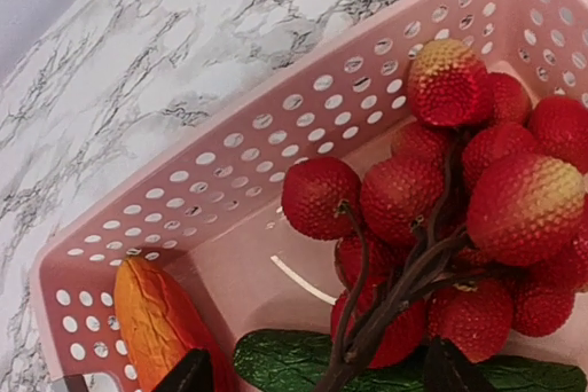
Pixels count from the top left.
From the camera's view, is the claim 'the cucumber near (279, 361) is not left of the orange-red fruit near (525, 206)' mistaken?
yes
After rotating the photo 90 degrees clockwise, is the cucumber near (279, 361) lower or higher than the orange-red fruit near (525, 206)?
higher
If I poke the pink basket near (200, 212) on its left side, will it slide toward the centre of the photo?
yes
